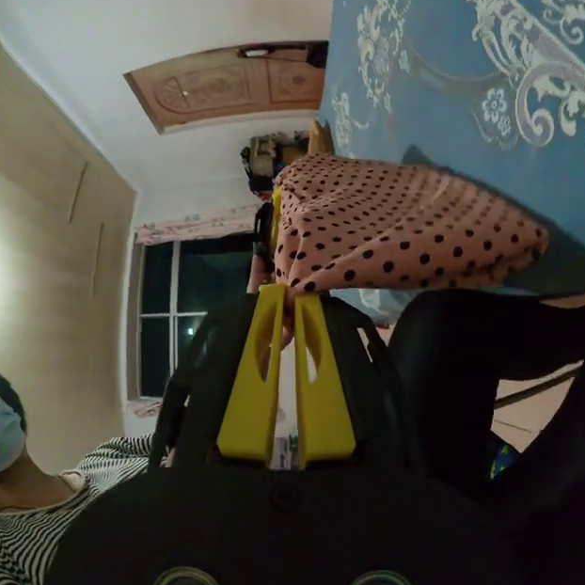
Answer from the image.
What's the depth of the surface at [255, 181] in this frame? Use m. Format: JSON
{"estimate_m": 3.61}

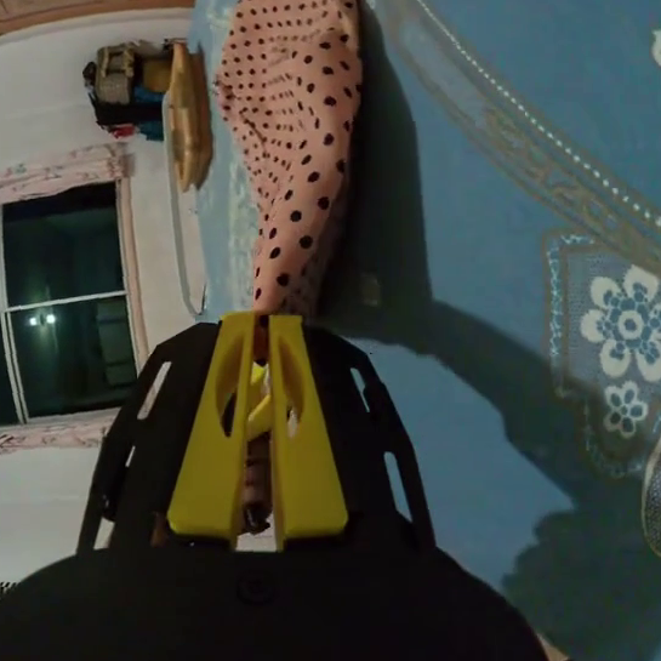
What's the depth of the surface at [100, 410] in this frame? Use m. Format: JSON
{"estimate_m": 3.32}

